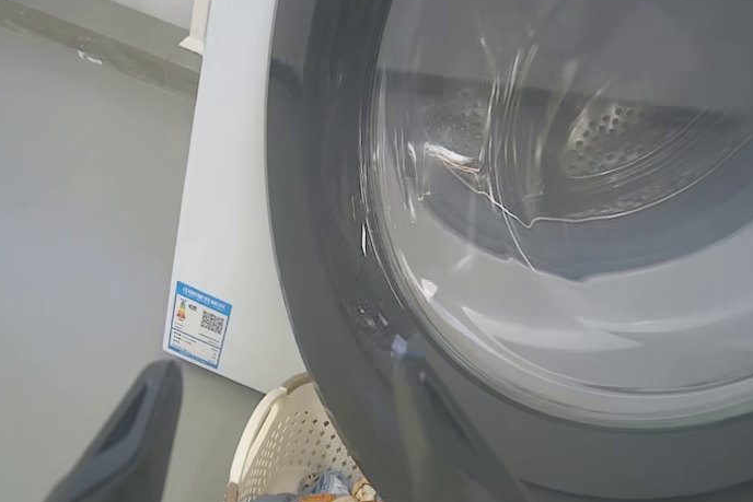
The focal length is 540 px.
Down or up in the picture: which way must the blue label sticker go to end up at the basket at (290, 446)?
down

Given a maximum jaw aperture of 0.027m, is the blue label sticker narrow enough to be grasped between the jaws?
No.

